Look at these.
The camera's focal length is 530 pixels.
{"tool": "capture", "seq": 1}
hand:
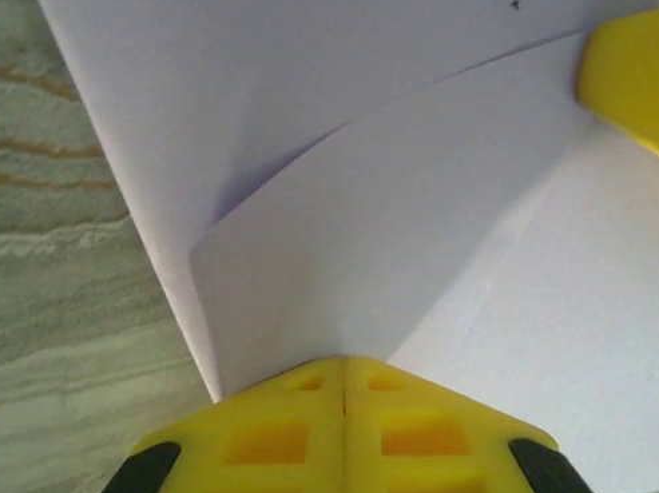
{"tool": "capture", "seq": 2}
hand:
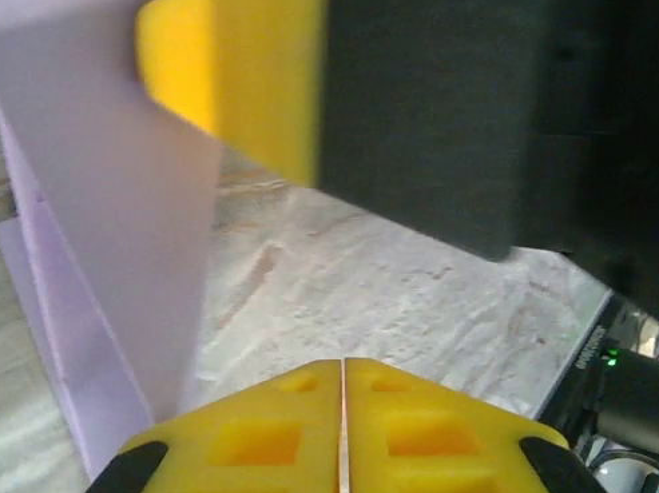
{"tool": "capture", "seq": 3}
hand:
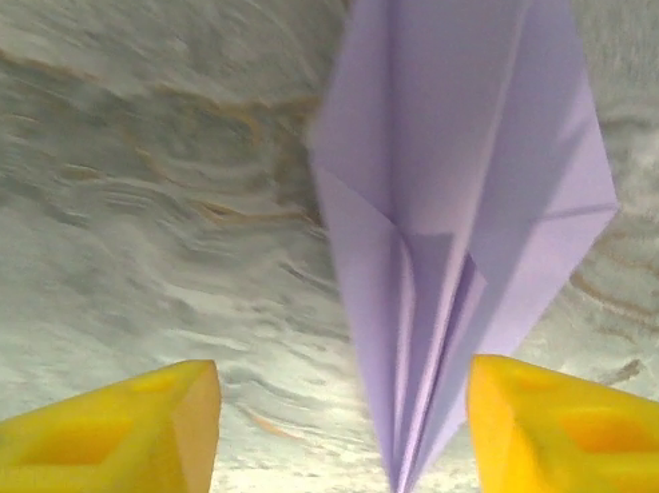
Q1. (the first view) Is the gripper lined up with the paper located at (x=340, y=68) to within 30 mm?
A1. No.

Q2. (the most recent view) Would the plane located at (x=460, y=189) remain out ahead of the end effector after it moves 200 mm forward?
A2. No.

